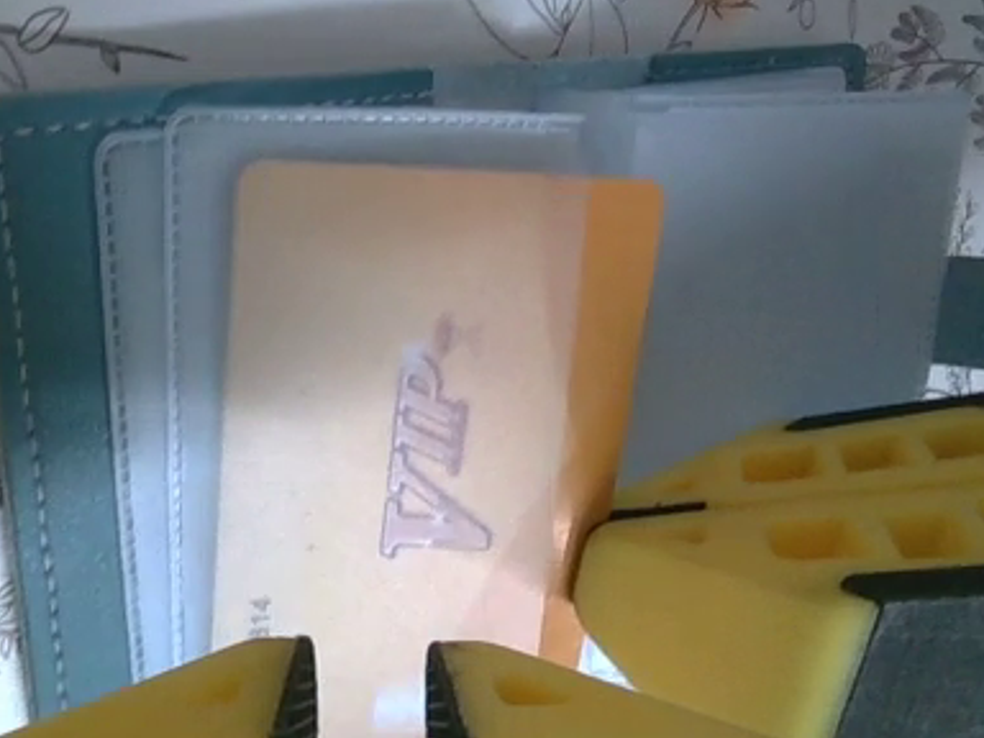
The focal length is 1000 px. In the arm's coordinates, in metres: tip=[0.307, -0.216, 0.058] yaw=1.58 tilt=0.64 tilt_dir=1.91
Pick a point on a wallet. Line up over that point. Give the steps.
Wallet: at (26, 418)
Going straight down, the gripper lands at: (201, 540)
Offset right in the picture ≈ -0.019 m
Offset up in the picture ≈ 0.018 m
Picture right, in the arm's axes = (cos(yaw), sin(yaw)) = (cos(1.58), sin(1.58)) = (-0.009, 1.000)
Picture up, in the arm's axes = (-sin(yaw), cos(yaw)) = (-1.000, -0.009)
Move = offset right × picture right + offset up × picture up = -0.019 × (-0.009, 1.000) + 0.018 × (-1.000, -0.009) = (-0.018, -0.019) m
Target = tip + move = (0.307, -0.216) + (-0.018, -0.019) = (0.289, -0.235) m
Length of the move = √((-0.018)² + (-0.019)²) = 0.026 m
Lined up already (within 0.02 m)? 0.026 ≥ 0.02, so no
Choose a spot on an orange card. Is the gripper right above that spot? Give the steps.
Orange card: at (398, 395)
Going straight down, the gripper lands at: (201, 540)
Offset right in the picture ≈ 0.024 m
Offset up in the picture ≈ 0.016 m
Picture right, in the arm's axes = (cos(yaw), sin(yaw)) = (cos(1.58), sin(1.58)) = (-0.009, 1.000)
Picture up, in the arm's axes = (-sin(yaw), cos(yaw)) = (-1.000, -0.009)
Move = offset right × picture right + offset up × picture up = 0.024 × (-0.009, 1.000) + 0.016 × (-1.000, -0.009) = (-0.016, 0.024) m
Target = tip + move = (0.307, -0.216) + (-0.016, 0.024) = (0.291, -0.192) m
Length of the move = √((-0.016)² + 0.024²) = 0.029 m
Lined up (within 0.02 m)? 0.029 ≥ 0.02, so no
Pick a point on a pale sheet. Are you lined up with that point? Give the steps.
Pale sheet: at (782, 270)
Going straight down, the gripper lands at: (201, 540)
Offset right in the picture ≈ 0.098 m
Offset up in the picture ≈ 0.023 m
Picture right, in the arm's axes = (cos(yaw), sin(yaw)) = (cos(1.58), sin(1.58)) = (-0.009, 1.000)
Picture up, in the arm's axes = (-sin(yaw), cos(yaw)) = (-1.000, -0.009)
Move = offset right × picture right + offset up × picture up = 0.098 × (-0.009, 1.000) + 0.023 × (-1.000, -0.009) = (-0.024, 0.098) m
Target = tip + move = (0.307, -0.216) + (-0.024, 0.098) = (0.283, -0.118) m
Length of the move = √((-0.024)² + 0.098²) = 0.101 m
Lined up (within 0.02 m)? 0.101 ≥ 0.02, so no
